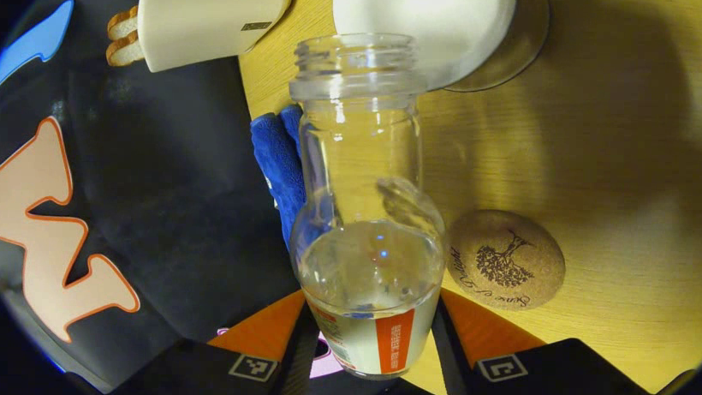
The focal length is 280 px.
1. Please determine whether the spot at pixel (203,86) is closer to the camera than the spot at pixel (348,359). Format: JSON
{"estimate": false}
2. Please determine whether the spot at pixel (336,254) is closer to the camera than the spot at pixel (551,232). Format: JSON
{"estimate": true}
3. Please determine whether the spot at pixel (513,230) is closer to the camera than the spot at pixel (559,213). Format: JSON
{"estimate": false}
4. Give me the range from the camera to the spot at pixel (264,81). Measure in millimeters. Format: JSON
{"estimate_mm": 332}
